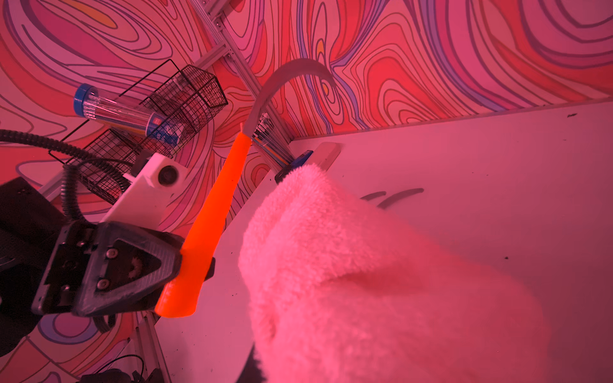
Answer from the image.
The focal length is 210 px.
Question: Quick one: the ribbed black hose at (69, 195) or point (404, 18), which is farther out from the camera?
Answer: Point (404, 18).

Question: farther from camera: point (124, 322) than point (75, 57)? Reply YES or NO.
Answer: YES.

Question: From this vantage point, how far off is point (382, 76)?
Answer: Roughly 52.5cm.

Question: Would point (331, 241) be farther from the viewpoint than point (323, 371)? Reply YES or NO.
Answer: YES.

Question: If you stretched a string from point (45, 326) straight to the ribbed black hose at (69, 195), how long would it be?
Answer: Somewhere around 58.2cm.

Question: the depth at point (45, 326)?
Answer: 50.1cm.

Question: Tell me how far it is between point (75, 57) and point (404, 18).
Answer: 73.4cm

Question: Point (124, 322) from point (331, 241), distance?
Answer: That's roughly 79.5cm.

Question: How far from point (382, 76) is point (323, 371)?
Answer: About 60.2cm.

